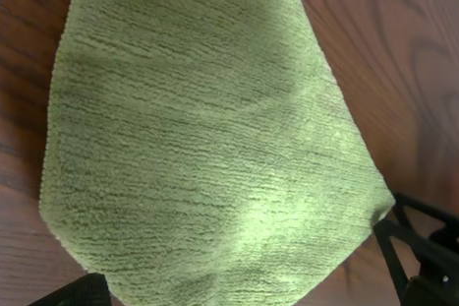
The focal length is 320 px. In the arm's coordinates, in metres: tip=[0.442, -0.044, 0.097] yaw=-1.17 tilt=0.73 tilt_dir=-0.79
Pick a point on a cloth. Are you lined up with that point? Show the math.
Cloth: pixel (215, 196)
Spot straight below the gripper: (137, 214)
Error right in the picture ≈ 0.046 m
Error up in the picture ≈ 0.002 m
Picture right, in the arm's axes = (cos(yaw), sin(yaw)) = (cos(-1.17), sin(-1.17)) = (0.390, -0.921)
Picture up, in the arm's axes = (-sin(yaw), cos(yaw)) = (0.921, 0.390)
Move = error right * picture right + error up * picture up = 0.046 * (0.390, -0.921) + 0.002 * (0.921, 0.390) = (0.020, -0.042) m
New position = tip + move = (0.442, -0.044) + (0.020, -0.042) = (0.462, -0.086) m
Length of the move = sqrt(0.020^2 + (-0.042)^2) = 0.047 m
Lined up (within 0.02 m)? 0.047 >= 0.02, so no
